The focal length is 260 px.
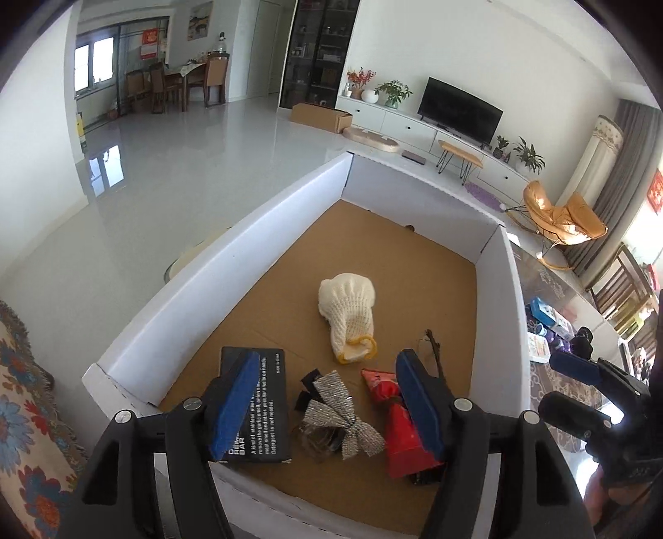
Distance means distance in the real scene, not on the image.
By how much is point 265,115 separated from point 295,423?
352.2 cm

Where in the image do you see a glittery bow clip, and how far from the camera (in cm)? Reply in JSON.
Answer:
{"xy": [344, 414], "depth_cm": 18.7}

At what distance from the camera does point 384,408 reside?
23.4 centimetres

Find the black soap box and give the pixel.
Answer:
(255, 408)

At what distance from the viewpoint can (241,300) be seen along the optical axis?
0.290 meters

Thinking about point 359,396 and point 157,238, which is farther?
point 157,238

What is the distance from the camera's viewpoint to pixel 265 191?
1536mm

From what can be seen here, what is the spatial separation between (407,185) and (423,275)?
16.0cm

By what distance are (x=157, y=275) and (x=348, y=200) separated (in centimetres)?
98.4

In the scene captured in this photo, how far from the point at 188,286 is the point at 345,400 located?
0.158 metres

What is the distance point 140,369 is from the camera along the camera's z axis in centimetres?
15.9

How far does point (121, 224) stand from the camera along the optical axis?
46.08 inches

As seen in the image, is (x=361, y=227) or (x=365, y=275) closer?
(x=365, y=275)

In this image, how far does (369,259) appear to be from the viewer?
37.7 cm

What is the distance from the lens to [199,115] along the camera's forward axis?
2619 millimetres

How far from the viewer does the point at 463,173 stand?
2.305 metres

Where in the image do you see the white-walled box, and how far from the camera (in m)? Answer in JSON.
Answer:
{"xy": [232, 265], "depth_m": 0.241}

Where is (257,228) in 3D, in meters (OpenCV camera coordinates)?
(-0.069, -0.063, 0.255)

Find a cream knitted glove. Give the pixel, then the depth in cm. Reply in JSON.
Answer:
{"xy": [348, 319], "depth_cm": 26.7}

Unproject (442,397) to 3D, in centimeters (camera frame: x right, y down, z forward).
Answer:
(4.2, 3.9, 7.8)

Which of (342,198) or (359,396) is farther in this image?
(342,198)

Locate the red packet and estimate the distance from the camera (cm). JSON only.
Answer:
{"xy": [400, 423], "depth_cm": 19.0}
